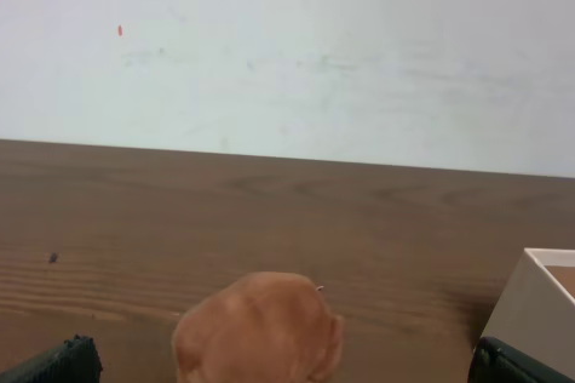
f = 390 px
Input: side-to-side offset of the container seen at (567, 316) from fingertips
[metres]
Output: right: 0.165 meters
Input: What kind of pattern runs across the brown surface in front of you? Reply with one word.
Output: Woodgrain
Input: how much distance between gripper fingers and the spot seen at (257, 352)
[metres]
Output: 0.123 meters
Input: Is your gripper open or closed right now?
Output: My gripper is open.
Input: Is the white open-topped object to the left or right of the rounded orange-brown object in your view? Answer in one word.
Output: Right
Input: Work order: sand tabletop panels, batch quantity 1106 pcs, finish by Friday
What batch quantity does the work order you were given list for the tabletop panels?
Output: 1106 pcs
